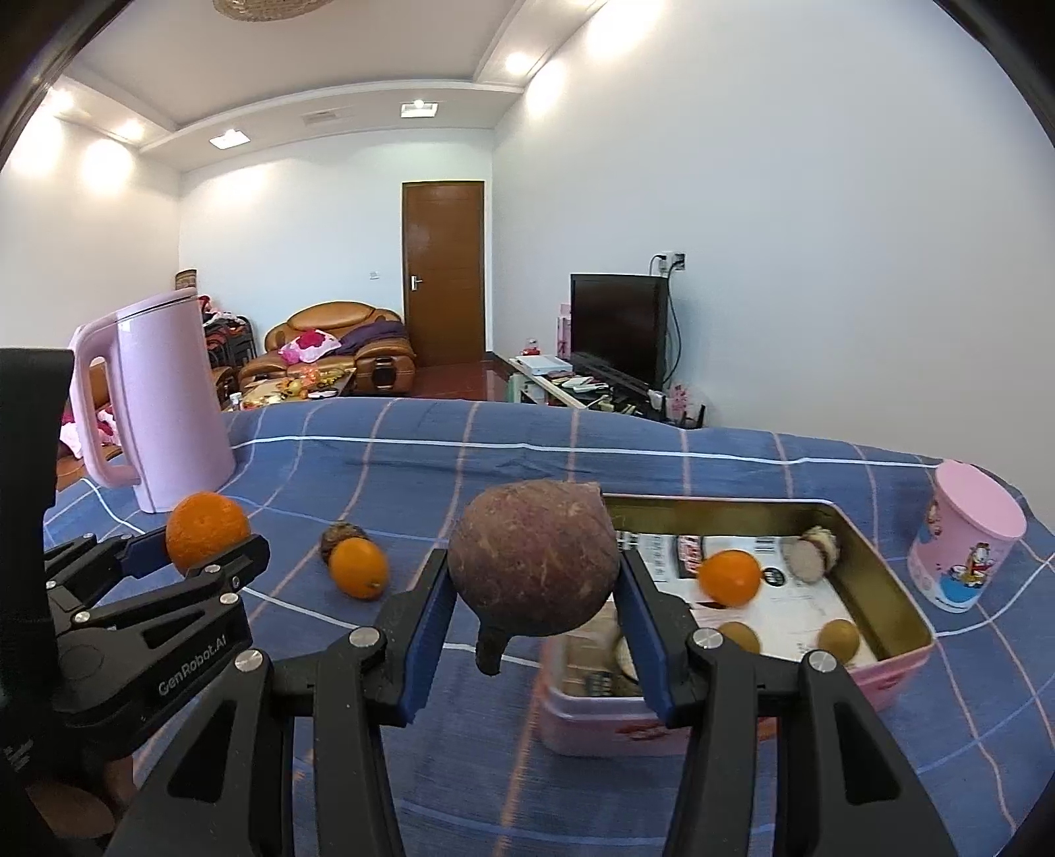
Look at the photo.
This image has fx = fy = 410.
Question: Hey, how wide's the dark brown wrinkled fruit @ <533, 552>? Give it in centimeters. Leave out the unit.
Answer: 4.1

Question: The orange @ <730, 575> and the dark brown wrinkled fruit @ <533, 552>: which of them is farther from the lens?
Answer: orange

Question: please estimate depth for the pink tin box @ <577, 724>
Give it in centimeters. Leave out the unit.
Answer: 12.6

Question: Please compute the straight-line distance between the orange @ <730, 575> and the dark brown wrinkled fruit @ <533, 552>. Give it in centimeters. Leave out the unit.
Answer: 17.3

